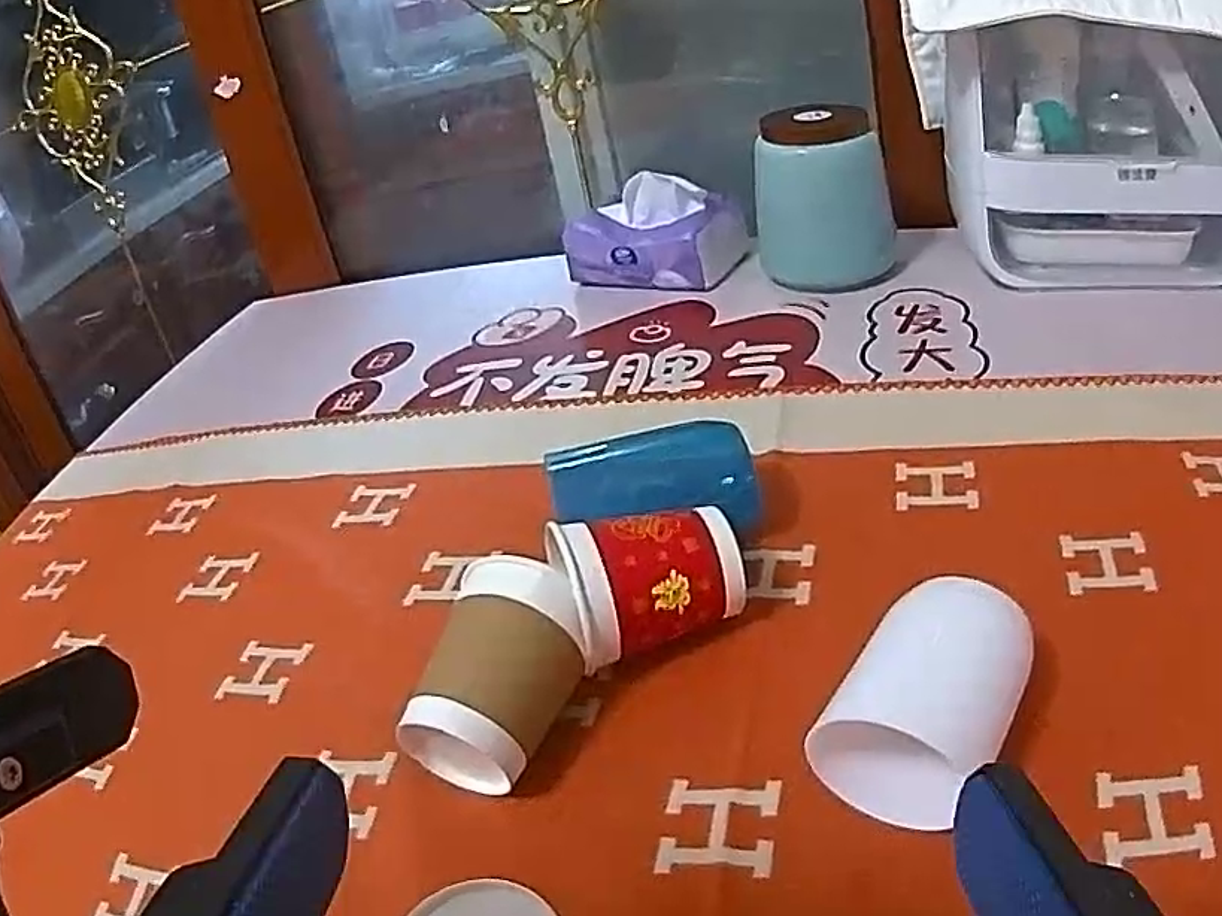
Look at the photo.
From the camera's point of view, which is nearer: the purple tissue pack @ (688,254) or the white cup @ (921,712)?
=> Going with the white cup.
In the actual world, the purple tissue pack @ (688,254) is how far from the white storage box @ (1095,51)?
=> It's about 37.7 cm.
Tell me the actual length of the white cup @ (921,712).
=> Probably 10.4 cm.
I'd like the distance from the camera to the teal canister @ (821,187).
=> Close to 66.4 cm.
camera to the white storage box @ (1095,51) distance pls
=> Roughly 55.5 cm from the viewpoint.
